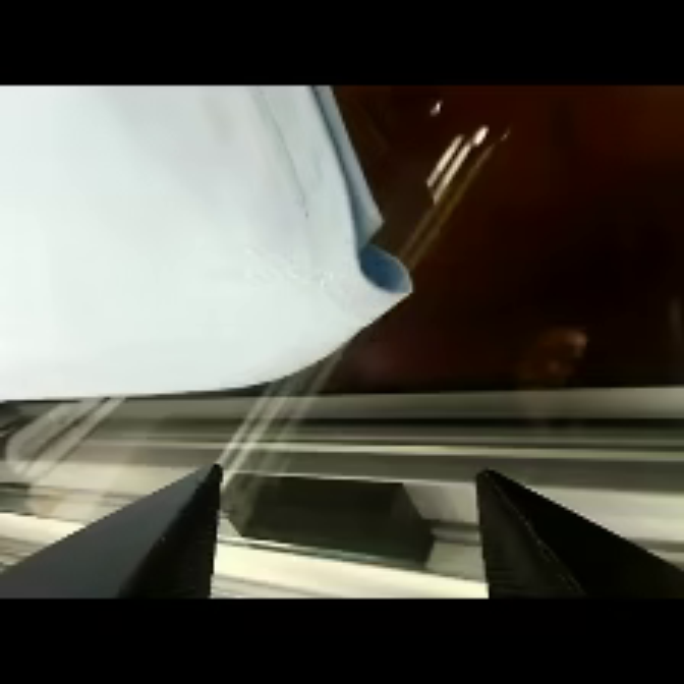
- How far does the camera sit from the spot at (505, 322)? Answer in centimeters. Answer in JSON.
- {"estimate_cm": 23.9}
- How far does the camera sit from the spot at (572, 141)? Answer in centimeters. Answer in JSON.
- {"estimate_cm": 19.0}
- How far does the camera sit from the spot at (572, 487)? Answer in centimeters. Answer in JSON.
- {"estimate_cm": 26.6}
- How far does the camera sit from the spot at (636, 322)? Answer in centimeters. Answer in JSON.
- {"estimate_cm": 21.8}
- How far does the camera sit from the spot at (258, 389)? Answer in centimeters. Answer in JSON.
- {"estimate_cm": 32.3}
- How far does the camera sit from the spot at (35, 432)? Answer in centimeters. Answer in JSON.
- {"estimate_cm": 44.9}
